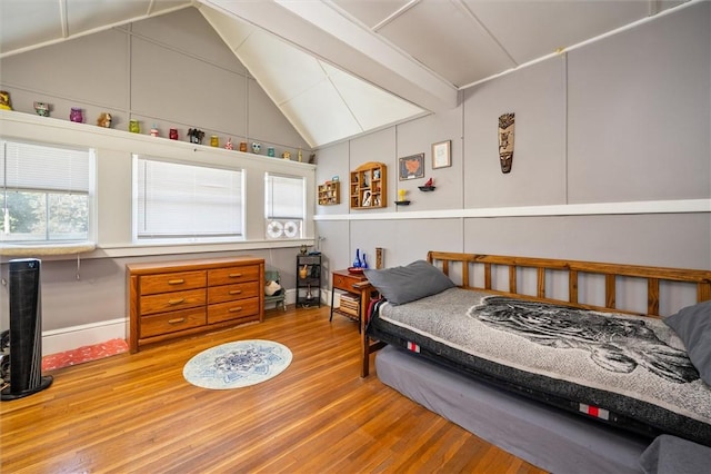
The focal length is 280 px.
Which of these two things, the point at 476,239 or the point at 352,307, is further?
the point at 352,307

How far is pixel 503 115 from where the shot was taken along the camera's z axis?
257cm

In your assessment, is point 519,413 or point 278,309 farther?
point 278,309

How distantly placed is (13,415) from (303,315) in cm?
252

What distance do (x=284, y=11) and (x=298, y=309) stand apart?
343cm

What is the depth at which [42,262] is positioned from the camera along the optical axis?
2629 millimetres

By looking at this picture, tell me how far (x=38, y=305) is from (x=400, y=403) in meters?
2.77

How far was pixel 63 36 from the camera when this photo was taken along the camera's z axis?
104 inches

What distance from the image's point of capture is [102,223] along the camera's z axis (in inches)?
115

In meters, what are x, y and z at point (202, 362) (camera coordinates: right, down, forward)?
(-1.38, 1.13, 2.56)

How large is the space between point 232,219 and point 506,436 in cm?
367

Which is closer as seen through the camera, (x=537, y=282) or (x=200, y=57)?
(x=537, y=282)

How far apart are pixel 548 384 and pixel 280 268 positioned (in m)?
3.59

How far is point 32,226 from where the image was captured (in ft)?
8.58

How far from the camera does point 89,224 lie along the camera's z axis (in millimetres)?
2891

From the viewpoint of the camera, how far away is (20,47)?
250 centimetres

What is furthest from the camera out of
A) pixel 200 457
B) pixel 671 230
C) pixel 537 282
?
pixel 537 282

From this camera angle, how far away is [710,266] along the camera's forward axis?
1.76m

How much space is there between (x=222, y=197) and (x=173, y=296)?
1422mm

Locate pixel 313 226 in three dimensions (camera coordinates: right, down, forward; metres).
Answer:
(-0.69, -0.17, 4.67)

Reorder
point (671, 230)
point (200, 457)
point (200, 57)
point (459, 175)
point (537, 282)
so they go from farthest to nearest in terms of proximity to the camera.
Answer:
point (200, 57), point (459, 175), point (537, 282), point (671, 230), point (200, 457)

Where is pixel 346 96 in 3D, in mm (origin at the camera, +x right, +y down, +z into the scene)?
(-115, -1717, 3465)

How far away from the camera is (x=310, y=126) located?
4.26m
